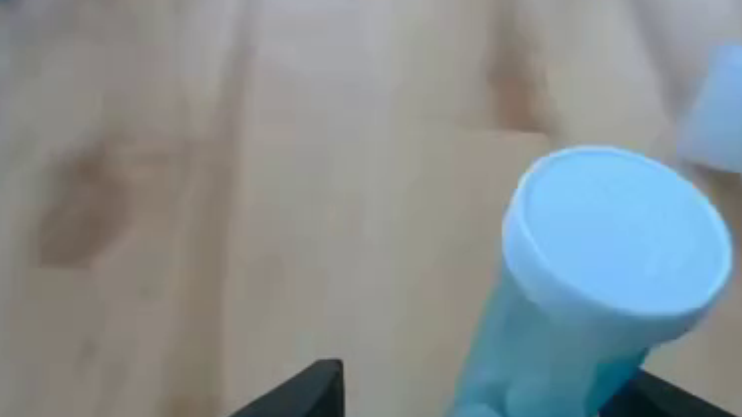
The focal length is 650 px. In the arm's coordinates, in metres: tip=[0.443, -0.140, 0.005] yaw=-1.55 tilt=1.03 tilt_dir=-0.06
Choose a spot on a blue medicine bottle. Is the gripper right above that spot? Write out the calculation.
Blue medicine bottle: pixel (582, 324)
Going straight down, the gripper lands at: (486, 393)
Error right in the picture ≈ 0.004 m
Error up in the picture ≈ -0.011 m (measured parallel to the ground, though from here the point appears above the landing spot)
Picture right, in the arm's axes = (cos(yaw), sin(yaw)) = (cos(-1.55), sin(-1.55)) = (0.021, -1.000)
Picture up, in the arm's axes = (-sin(yaw), cos(yaw)) = (1.000, 0.021)
Move = error right × picture right + error up × picture up = 0.004 × (0.021, -1.000) + (-0.011) × (1.000, 0.021) = (-0.011, -0.004) m
Goal = tip + move = (0.443, -0.140) + (-0.011, -0.004) = (0.432, -0.144) m
Length of the move = √((-0.011)² + (-0.004)²) = 0.012 m
Lined up (within 0.02 m)? 0.012 < 0.02, so yes
